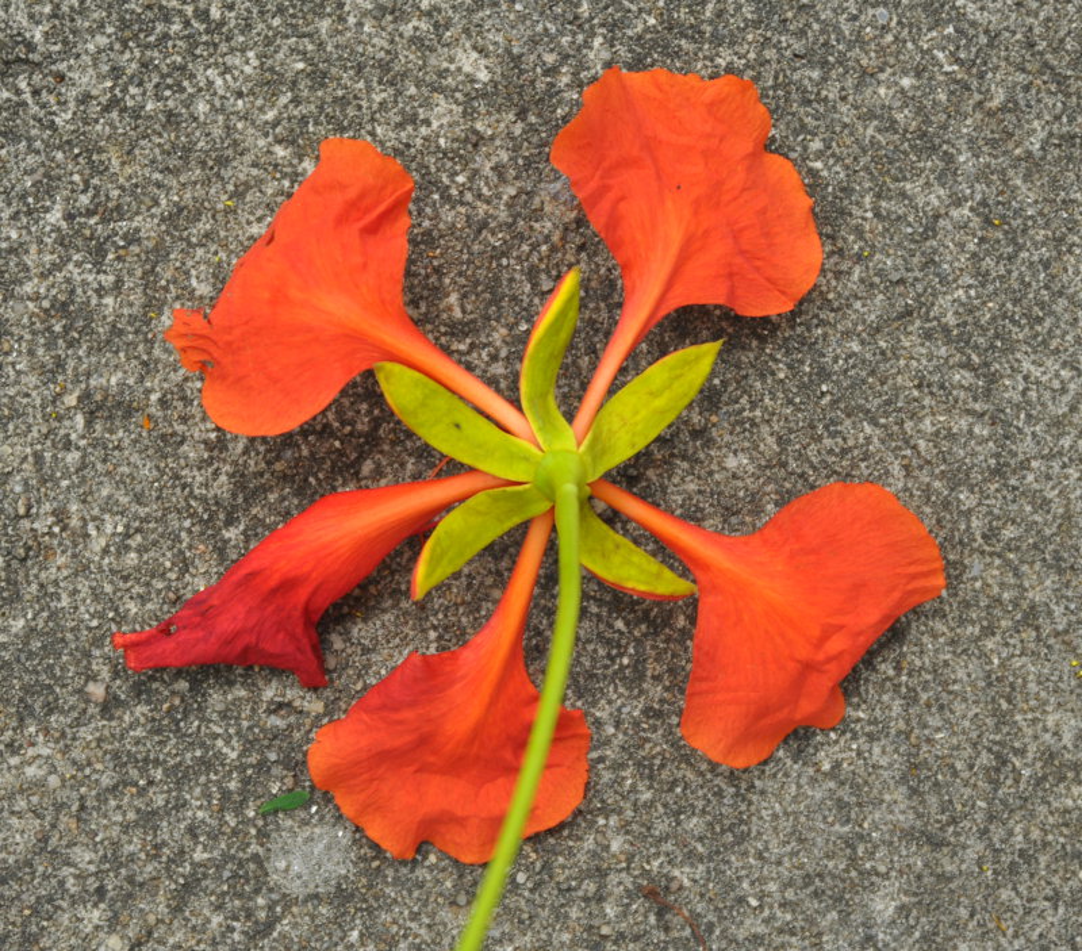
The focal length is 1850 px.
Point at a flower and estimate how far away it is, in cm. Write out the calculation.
Location: (520, 467)
Edges: (364, 825), (729, 81)
Apparent size = √((729 − 364)² + (825 − 81)²) = 829 px
Real size ≈ 11.4 cm
Depth = focal length × real size / apparent size = 1850 × 11.4 / 829 = 25.4 cm
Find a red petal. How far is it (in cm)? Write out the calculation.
Location: (294, 581)
Edges: (137, 670), (480, 472)
Apparent size = √((480 − 137)² + (670 − 472)²) = 396 px
Real size ≈ 5.4 cm
Depth = focal length × real size / apparent size = 1850 × 5.4 / 396 = 25.2 cm
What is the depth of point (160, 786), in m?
0.269
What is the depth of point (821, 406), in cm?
27.0
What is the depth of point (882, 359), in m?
0.270
